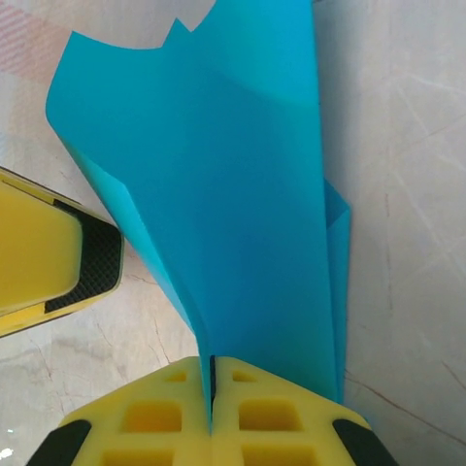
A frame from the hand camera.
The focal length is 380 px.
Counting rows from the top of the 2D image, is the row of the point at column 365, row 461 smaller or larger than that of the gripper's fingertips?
larger

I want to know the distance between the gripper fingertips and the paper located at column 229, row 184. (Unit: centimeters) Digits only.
4.9

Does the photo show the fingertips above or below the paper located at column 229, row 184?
below

